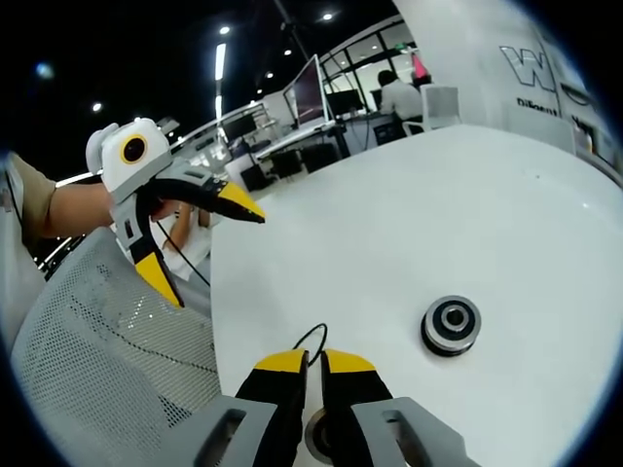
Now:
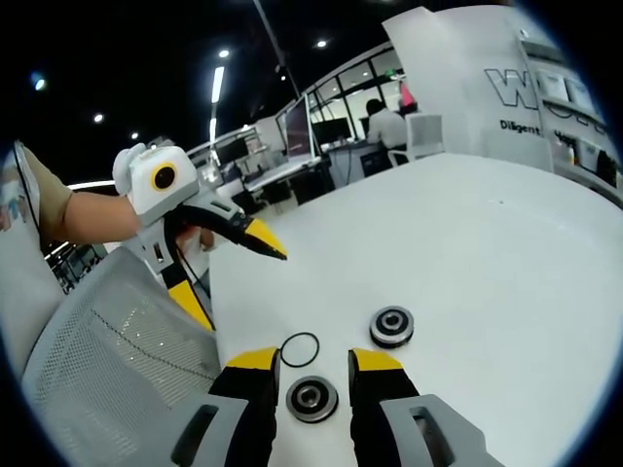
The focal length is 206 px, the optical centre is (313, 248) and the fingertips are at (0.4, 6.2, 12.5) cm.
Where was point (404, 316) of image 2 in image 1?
[470, 313]
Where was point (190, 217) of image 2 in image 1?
[165, 191]
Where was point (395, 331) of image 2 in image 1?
[458, 333]
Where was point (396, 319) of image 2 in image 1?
[460, 316]
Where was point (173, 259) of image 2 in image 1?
[143, 233]
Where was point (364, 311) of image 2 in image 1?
[406, 303]
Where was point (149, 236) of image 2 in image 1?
[121, 214]
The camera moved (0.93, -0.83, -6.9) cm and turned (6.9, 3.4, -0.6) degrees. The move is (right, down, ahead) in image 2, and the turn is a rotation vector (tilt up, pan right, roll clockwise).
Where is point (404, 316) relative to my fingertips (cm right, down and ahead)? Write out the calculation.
In image 1: (470, 313)
Lens distortion: too large to triangulate
Depth by eye ~ 17.1 cm
Right of the camera ~ 8.4 cm
Down from the camera ~ 6.3 cm
Offset = (right, down, depth) - fingertips = (8.4, 6.3, 17.1) - (0.4, 6.2, 12.5) = (8.0, 0.1, 4.6) cm
Between the fingers? no
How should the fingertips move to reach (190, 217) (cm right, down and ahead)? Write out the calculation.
In image 1: (165, 191)
Lens distortion: too large to triangulate
Depth by eye ~ 19.3 cm
Right of the camera ~ -13.3 cm
Down from the camera ~ -3.4 cm
Offset = (right, down, depth) - fingertips = (-13.3, -3.4, 19.3) - (0.4, 6.2, 12.5) = (-13.7, -9.6, 6.8) cm
Between the fingers? no
